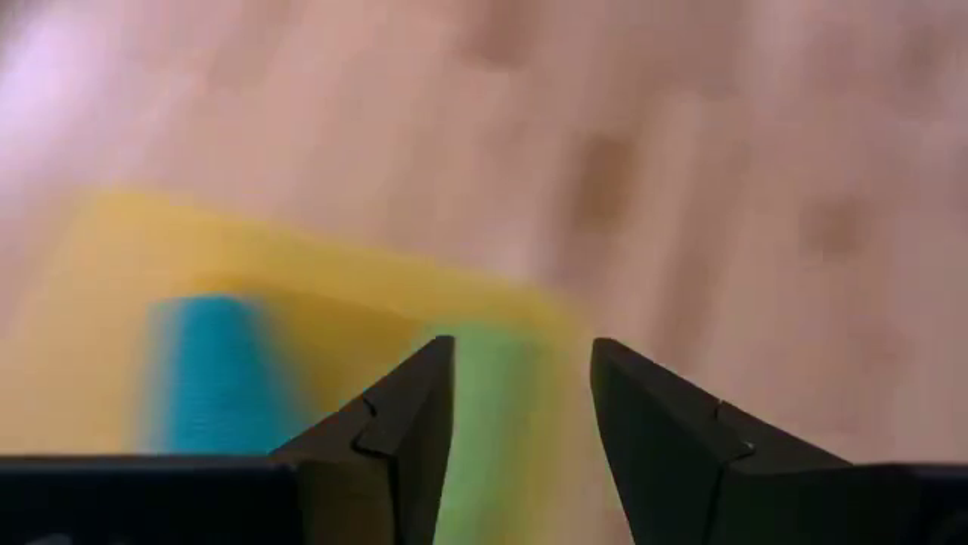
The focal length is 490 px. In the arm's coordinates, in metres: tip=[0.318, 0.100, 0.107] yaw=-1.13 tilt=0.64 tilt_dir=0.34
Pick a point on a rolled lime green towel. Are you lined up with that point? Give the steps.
Rolled lime green towel: pixel (492, 409)
Where the gripper would land if lowered vertically: (492, 393)
Gap right in the image ≈ 0.000 m
Gap up in the image ≈ -0.007 m
Image right, in the arm's axes = (cos(yaw), sin(yaw)) = (cos(-1.13), sin(-1.13)) = (0.427, -0.904)
Image up, in the arm's axes = (-sin(yaw), cos(yaw)) = (0.904, 0.427)
Move = gap right × image right + gap up × image up = 0.000 × (0.427, -0.904) + (-0.007) × (0.904, 0.427) = (-0.006, -0.003) m
New position = tip + move = (0.318, 0.100) + (-0.006, -0.003) = (0.312, 0.097) m
Distance to move = √((-0.006)² + (-0.003)²) = 0.007 m
Lined up (within 0.02 m)? 0.007 < 0.02, so yes
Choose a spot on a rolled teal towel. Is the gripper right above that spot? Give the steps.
Rolled teal towel: pixel (212, 379)
Where the gripper would land if lowered vertically: (492, 393)
Gap right in the image ≈ -0.107 m
Gap up in the image ≈ 0.003 m
Image right, in the arm's axes = (cos(yaw), sin(yaw)) = (cos(-1.13), sin(-1.13)) = (0.427, -0.904)
Image up, in the arm's axes = (-sin(yaw), cos(yaw)) = (0.904, 0.427)
Move = gap right × image right + gap up × image up = -0.107 × (0.427, -0.904) + 0.003 × (0.904, 0.427) = (-0.043, 0.098) m
New position = tip + move = (0.318, 0.100) + (-0.043, 0.098) = (0.275, 0.198) m
Distance to move = √((-0.043)² + 0.098²) = 0.107 m
Lined up (within 0.02 m)? 0.107 ≥ 0.02, so no
